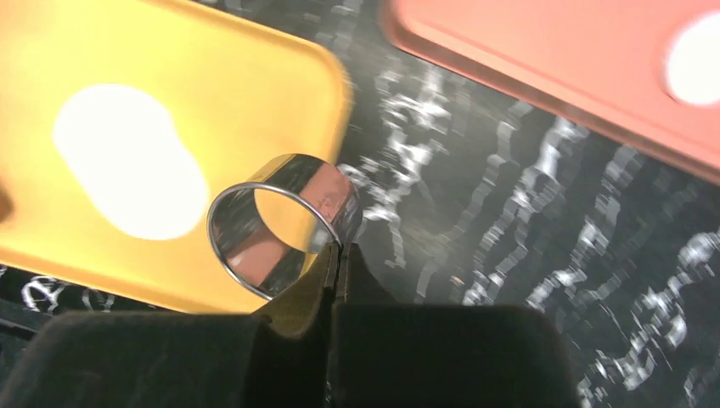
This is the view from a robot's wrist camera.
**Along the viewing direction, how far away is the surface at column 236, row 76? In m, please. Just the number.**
0.252

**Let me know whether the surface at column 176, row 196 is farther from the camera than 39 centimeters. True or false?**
false

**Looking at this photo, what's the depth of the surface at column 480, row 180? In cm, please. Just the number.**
27.6

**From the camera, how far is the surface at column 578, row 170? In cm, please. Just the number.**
27.4

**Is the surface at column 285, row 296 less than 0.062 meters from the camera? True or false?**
false

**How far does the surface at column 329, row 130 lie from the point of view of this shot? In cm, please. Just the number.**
26.3

